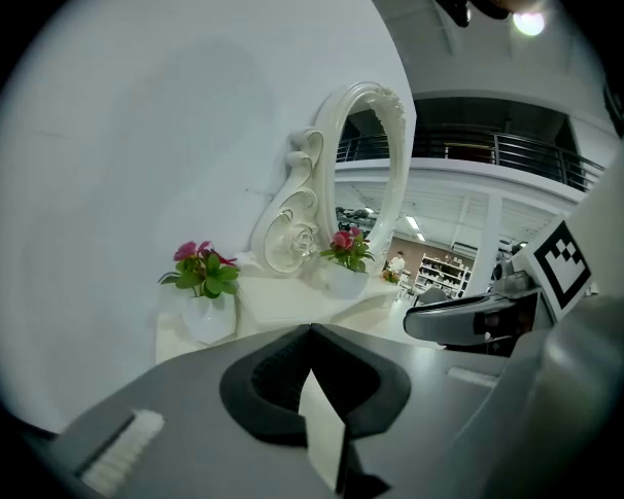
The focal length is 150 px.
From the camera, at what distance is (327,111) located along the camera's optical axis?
28.8cm

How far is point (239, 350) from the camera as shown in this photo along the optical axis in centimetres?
6.7

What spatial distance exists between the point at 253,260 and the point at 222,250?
59 mm

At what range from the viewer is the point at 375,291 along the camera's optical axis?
45.2cm

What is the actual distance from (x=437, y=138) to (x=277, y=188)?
3.761m

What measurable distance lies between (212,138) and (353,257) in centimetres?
33.7

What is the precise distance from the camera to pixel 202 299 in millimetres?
173

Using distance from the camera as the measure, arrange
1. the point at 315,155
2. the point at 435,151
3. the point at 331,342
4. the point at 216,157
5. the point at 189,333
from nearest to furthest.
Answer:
the point at 331,342
the point at 189,333
the point at 216,157
the point at 315,155
the point at 435,151

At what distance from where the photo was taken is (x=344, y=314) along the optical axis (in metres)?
0.434

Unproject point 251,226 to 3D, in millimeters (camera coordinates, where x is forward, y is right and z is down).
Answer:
(285, -115, -43)

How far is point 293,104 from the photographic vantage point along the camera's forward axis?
0.853 ft

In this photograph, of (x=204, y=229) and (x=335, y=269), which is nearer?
(x=204, y=229)

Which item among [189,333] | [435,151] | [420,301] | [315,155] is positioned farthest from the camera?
[435,151]

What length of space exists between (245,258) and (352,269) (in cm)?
20.9

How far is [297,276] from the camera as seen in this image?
1.181 ft

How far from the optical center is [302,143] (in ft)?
0.920

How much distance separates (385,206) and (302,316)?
642mm

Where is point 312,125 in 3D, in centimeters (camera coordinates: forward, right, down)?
(30.1, 0.1, -28.7)

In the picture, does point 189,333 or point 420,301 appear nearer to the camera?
point 189,333

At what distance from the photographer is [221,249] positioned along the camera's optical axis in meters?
0.256

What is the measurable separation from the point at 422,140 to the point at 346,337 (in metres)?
3.936

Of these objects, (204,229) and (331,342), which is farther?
(204,229)

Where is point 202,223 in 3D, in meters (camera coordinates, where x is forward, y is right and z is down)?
(0.222, -0.180, -0.042)
